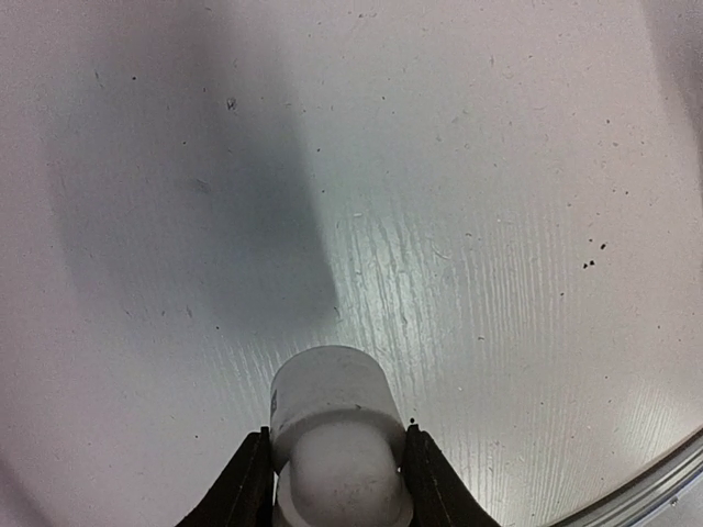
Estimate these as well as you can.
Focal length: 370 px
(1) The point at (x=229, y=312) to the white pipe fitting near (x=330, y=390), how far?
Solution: 76 mm.
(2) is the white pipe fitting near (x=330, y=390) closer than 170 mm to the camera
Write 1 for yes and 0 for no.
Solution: 1
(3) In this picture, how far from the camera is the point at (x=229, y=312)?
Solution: 149 mm.
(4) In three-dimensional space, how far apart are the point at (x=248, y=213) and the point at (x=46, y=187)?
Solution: 96 mm.
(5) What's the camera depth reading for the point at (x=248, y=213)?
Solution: 141 mm.
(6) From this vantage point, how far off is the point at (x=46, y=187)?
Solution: 127 mm.
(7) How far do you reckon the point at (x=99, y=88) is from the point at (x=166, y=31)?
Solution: 36 mm.
